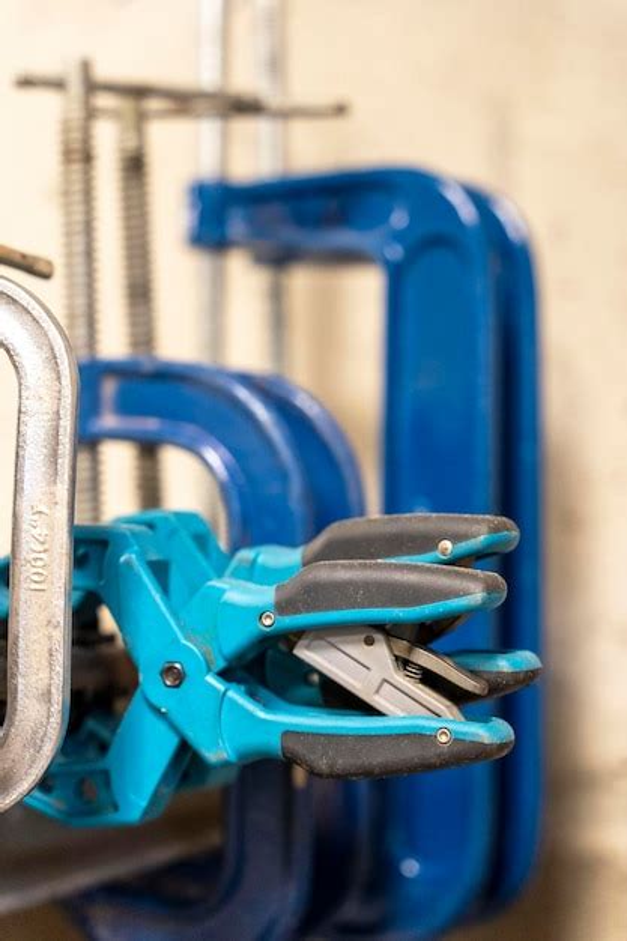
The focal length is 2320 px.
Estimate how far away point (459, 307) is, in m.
1.079
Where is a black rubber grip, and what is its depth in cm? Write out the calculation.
Pixel: (381, 753)
Edge pixels: (284, 753), (504, 753)
Apparent size = 504 − 284 = 220 px
Physical size ≈ 7.5 cm
Distance = focal length × physical size ÷ apparent size = 2320 × 7.5 ÷ 220 = 79.1 cm
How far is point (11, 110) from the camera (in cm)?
114.6
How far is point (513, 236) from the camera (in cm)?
109.0
